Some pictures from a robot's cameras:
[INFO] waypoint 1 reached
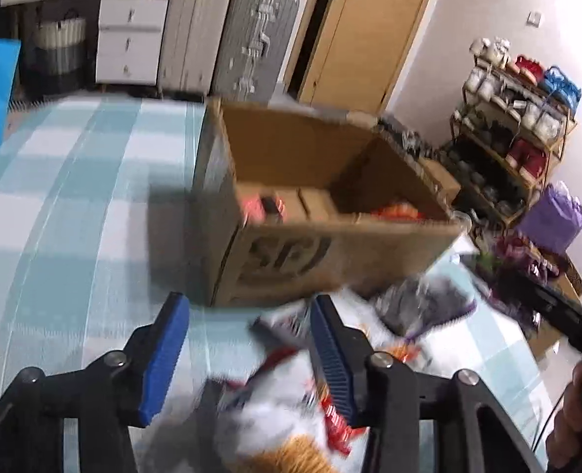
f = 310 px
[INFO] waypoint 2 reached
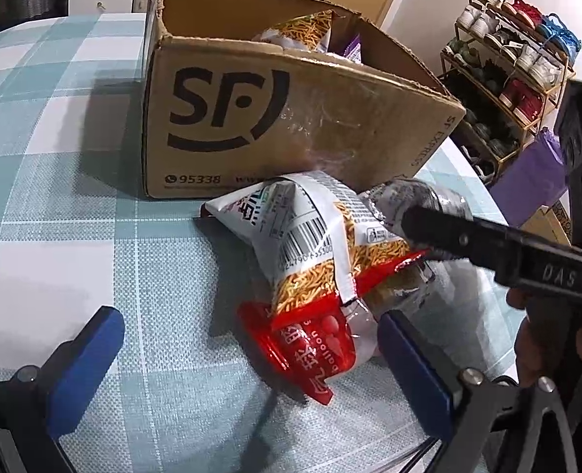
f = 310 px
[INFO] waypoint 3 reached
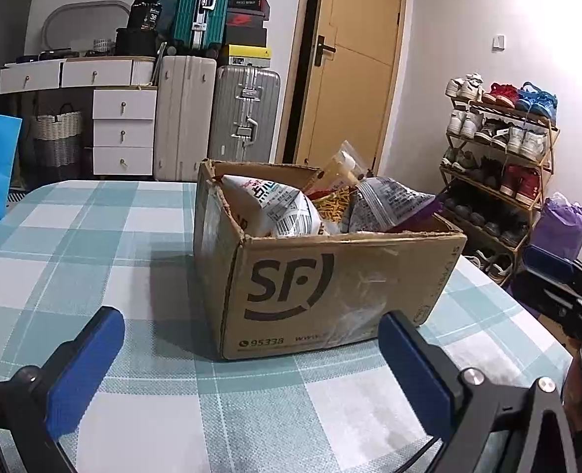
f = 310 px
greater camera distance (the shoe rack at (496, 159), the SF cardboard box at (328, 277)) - The shoe rack.
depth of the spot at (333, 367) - 21.7 centimetres.
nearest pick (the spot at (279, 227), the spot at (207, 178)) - The spot at (279, 227).
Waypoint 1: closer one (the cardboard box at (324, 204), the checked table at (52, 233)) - The checked table.
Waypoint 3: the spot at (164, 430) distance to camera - 14.1 centimetres.
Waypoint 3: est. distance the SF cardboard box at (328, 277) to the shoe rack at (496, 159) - 172.6 centimetres.
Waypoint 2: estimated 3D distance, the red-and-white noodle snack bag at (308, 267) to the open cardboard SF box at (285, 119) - 7.3 centimetres.
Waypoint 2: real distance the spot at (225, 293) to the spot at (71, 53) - 31.2 centimetres.
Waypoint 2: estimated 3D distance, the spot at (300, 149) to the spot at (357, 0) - 225.0 centimetres.
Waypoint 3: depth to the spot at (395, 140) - 238.0 centimetres.
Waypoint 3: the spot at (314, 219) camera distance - 19.8 centimetres.
